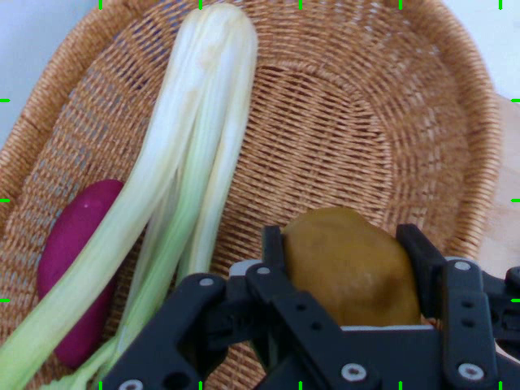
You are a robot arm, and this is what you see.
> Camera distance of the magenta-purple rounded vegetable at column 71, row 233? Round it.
Close to 29cm.
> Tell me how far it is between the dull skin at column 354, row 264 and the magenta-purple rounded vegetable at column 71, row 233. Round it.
That's roughly 19cm.
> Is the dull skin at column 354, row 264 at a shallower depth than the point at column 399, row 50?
Yep
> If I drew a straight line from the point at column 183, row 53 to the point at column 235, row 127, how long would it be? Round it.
I get 6cm.
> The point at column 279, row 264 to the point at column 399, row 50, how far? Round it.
I'd say 22cm.
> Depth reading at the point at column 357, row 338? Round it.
I'd estimate 11cm.
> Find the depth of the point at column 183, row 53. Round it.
Roughly 31cm from the viewpoint.
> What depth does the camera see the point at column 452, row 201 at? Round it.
That's 27cm.
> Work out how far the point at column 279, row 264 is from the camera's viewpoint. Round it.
Somewhere near 16cm.
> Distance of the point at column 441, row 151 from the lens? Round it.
Its depth is about 30cm.
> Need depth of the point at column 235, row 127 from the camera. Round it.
That's 32cm.
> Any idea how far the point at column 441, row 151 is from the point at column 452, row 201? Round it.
~4cm
